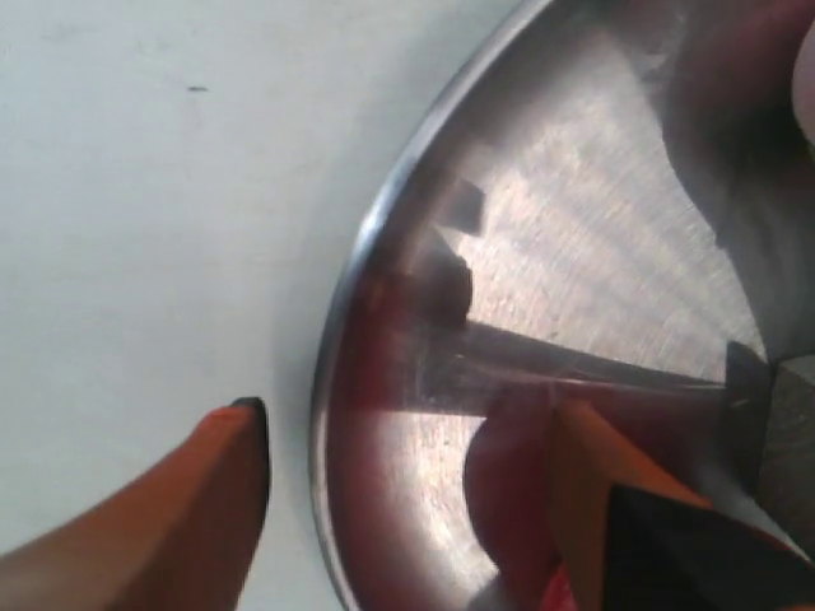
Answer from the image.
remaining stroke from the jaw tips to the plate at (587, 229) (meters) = 0.055
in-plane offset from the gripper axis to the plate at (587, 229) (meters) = right by 0.045, then up by 0.027
